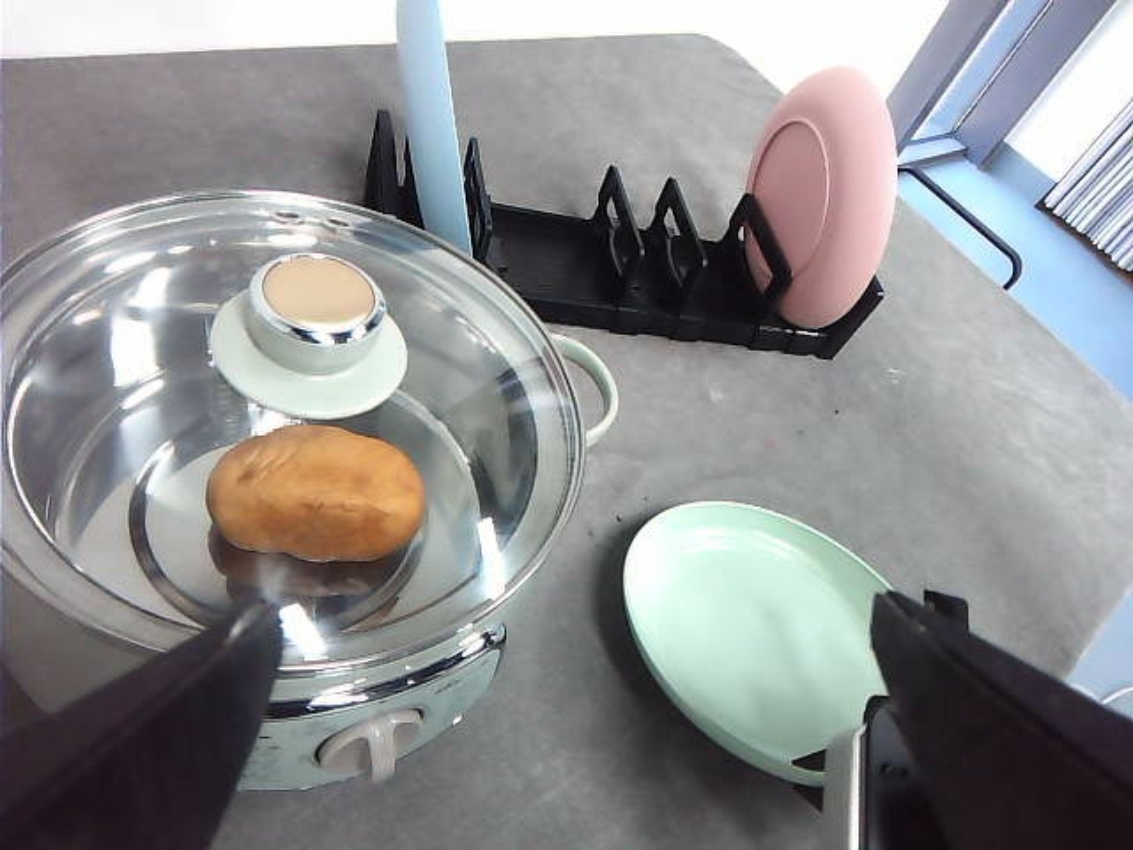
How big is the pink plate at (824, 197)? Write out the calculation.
Actual size ≈ 19.2 cm
Opposite edges: (822, 71), (822, 326)
Size in the image = 326 - 71 = 255 px
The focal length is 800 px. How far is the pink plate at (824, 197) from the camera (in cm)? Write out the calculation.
Distance from the camera = focal length * actual size / size in the image = 800 * 19.2 / 255 = 60.2 cm
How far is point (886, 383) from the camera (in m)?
0.73
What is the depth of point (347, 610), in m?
0.38
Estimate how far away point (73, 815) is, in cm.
7.1
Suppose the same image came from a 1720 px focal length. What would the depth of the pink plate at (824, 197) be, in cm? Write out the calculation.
Distance from the camera = focal length * actual size / size in the image = 1720 * 19.2 / 255 = 129.5 cm
